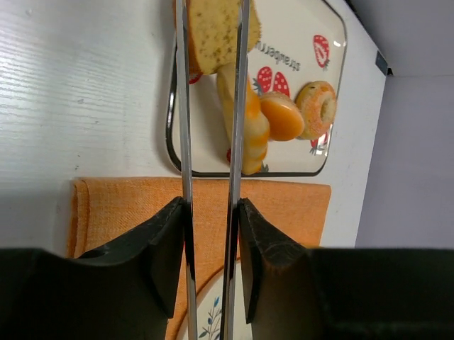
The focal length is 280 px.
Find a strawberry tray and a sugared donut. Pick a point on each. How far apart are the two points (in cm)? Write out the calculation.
Strawberry tray: at (300, 49), depth ≈ 41.2 cm
Sugared donut: at (316, 100), depth ≈ 40.9 cm
Offset across the image ≈ 8.0 cm
Depth offset = 41.2 − 40.9 = 0.3 cm
Total distance = √(offset across the image² + depth offset²) = √(8.0² + 0.3²) = 8.0 cm
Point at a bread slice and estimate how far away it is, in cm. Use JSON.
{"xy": [213, 18], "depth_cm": 24.4}
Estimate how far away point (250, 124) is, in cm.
25.9
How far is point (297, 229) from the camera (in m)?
0.484
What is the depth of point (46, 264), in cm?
3.4
